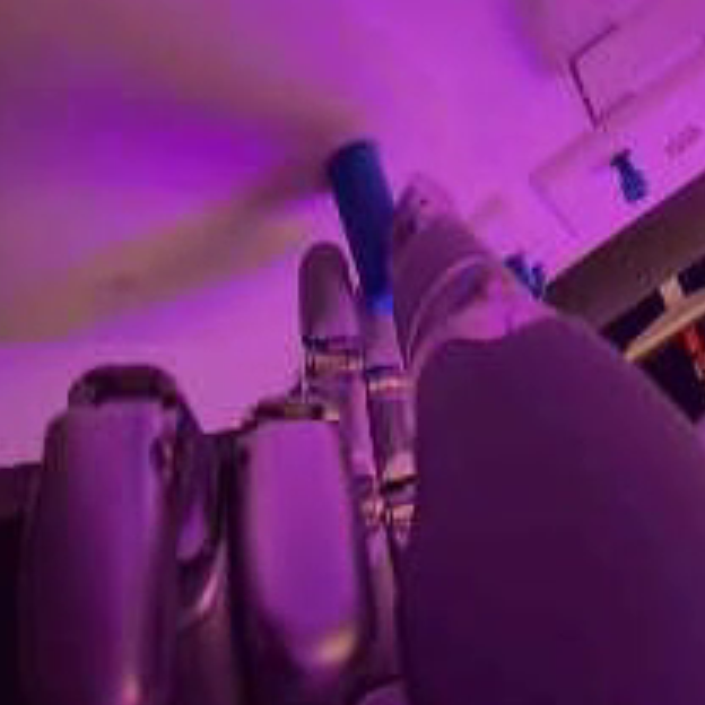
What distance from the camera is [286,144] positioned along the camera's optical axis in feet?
0.434

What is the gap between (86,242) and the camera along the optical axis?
0.125 m

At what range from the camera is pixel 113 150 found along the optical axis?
0.352 feet

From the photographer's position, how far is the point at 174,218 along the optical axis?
0.447ft

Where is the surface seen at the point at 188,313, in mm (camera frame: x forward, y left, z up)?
(177, 64, 12)

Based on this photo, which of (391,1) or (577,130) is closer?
(391,1)

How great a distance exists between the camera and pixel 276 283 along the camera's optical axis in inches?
7.48

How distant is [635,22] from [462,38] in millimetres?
53

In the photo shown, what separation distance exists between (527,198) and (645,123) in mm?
66

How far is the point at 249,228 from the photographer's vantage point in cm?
15.6

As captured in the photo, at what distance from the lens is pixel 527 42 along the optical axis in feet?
0.415

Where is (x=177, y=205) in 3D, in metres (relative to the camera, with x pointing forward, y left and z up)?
(0.132, 0.052, 0.034)

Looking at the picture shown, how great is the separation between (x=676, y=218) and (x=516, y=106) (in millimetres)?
309

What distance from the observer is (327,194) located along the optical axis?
0.159 m

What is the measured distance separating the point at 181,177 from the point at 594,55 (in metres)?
0.122

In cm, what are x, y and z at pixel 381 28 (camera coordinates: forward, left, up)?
(11.0, -0.4, 6.8)

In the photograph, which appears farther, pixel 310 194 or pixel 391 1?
pixel 310 194

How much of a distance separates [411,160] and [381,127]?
23mm

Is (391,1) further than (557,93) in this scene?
No

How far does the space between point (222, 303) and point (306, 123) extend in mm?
75

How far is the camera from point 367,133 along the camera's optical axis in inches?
5.59
